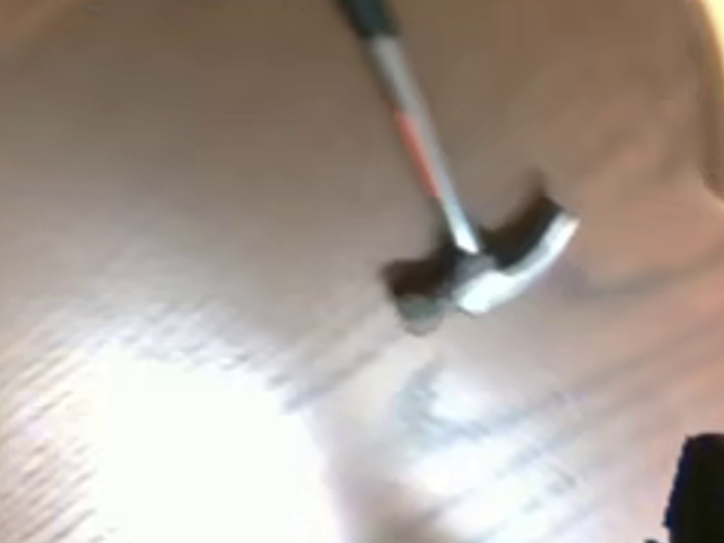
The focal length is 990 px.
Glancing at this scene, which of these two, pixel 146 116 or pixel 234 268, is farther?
pixel 234 268

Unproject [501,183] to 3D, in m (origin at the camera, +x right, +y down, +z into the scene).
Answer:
(0.047, -0.031, 0.351)

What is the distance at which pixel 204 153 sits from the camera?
321 millimetres

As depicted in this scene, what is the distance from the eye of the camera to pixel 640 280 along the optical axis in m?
0.378

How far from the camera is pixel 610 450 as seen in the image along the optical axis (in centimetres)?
40.1

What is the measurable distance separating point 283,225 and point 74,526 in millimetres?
135

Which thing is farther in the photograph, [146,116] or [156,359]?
[156,359]

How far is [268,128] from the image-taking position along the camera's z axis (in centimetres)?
32.3

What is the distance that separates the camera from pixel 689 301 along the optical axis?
0.386 meters

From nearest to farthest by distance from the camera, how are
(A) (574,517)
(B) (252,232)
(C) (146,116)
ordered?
(C) (146,116) → (B) (252,232) → (A) (574,517)

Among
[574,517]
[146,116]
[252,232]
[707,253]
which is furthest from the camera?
[574,517]

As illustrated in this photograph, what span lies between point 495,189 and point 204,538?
6.52 inches

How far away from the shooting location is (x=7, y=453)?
1.120 feet

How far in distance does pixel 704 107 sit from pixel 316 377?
16.4cm

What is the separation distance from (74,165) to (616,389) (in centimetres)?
21.6

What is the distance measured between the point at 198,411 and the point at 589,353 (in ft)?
0.473

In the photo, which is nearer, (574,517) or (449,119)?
(449,119)

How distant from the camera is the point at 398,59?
0.324 metres

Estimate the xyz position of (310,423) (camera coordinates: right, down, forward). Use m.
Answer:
(-0.020, 0.054, 0.366)

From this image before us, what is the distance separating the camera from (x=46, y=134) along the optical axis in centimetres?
30.5

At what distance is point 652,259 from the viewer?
1.233 feet

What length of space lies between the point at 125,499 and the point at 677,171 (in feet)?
0.748

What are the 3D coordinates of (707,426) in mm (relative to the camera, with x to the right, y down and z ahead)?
(127, 57, 407)
